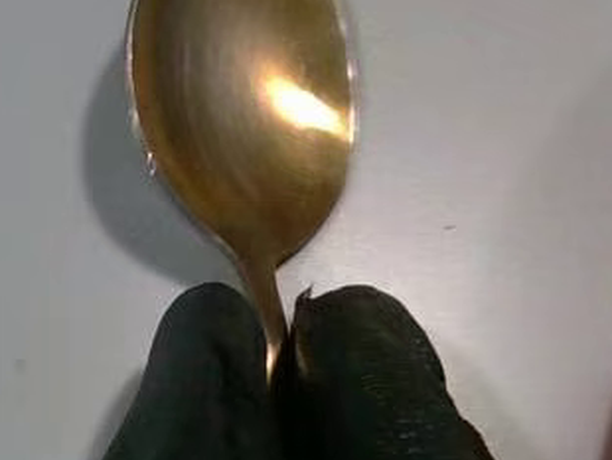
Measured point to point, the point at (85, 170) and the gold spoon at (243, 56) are 1 inch apart.
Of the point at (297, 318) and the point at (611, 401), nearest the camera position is the point at (297, 318).
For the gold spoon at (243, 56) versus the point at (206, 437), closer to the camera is the point at (206, 437).
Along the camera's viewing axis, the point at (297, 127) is 4 inches out.
